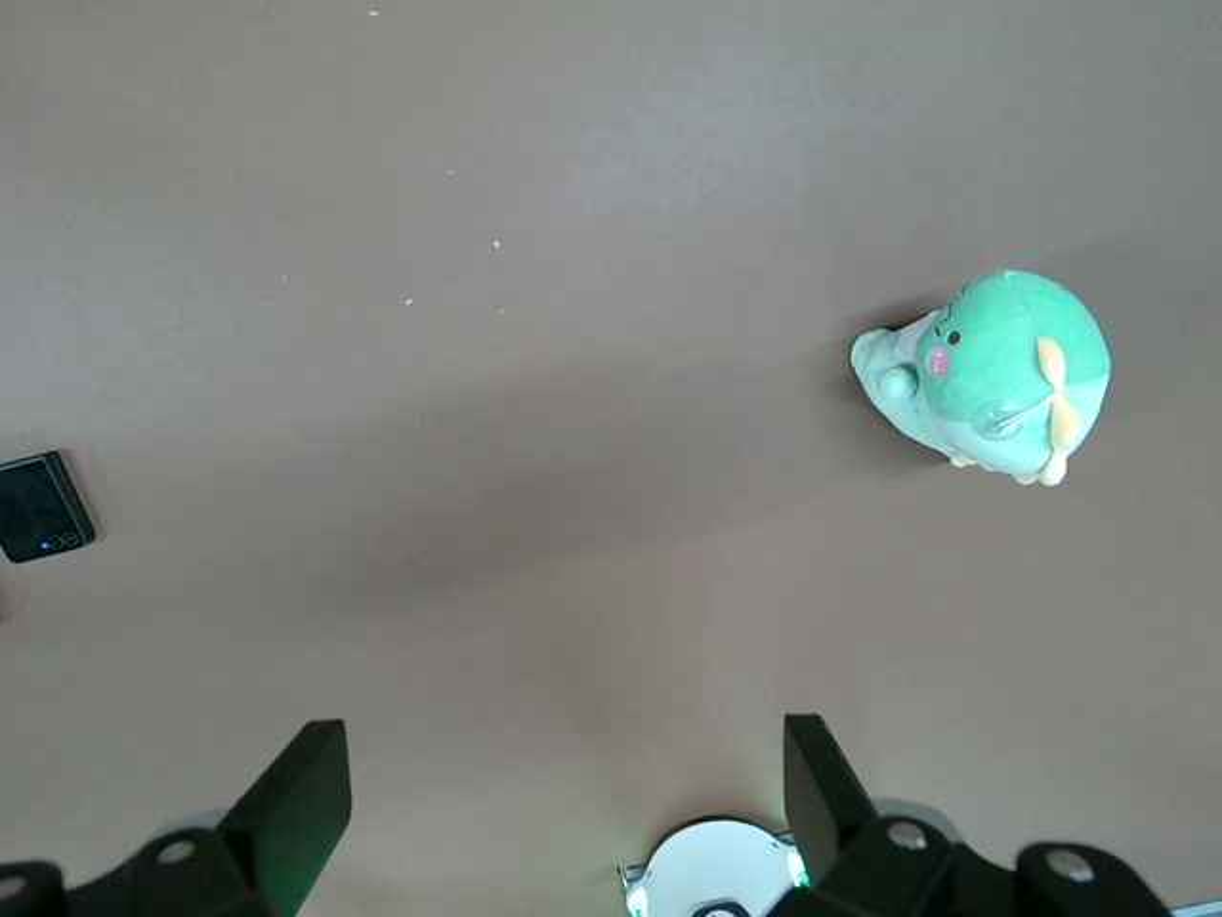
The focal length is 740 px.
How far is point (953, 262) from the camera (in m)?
0.571
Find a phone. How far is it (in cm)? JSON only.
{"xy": [44, 507], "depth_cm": 61.0}
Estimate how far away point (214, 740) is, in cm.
69.2
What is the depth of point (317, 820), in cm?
13.4
